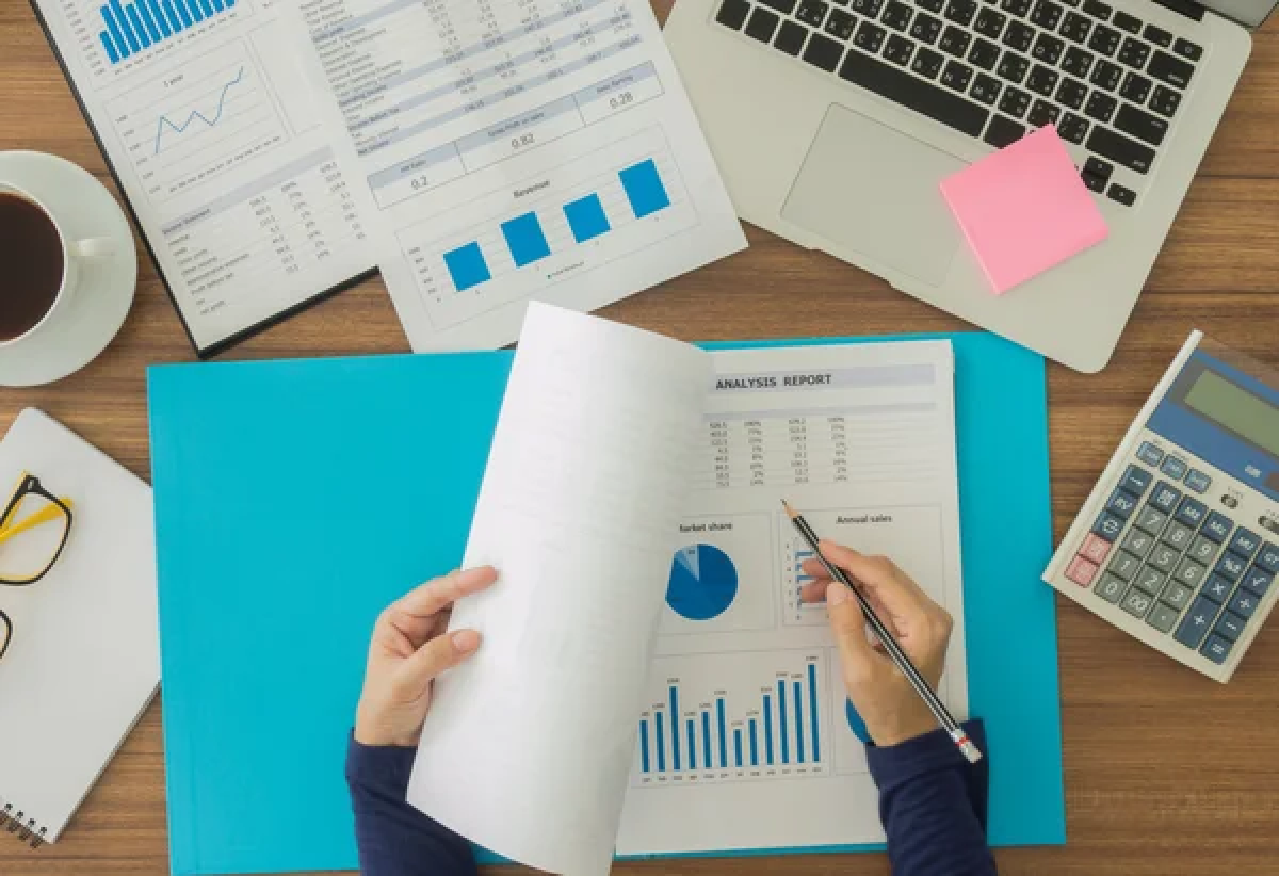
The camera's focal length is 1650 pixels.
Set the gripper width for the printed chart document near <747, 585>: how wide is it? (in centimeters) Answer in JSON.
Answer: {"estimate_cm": 18.1}
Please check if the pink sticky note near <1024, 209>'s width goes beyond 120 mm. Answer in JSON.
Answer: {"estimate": false}
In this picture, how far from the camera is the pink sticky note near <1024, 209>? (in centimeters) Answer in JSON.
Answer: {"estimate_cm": 96.3}
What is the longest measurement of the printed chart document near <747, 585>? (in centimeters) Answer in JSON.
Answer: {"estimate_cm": 31.4}
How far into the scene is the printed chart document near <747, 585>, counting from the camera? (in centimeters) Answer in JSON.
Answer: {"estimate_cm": 98.3}
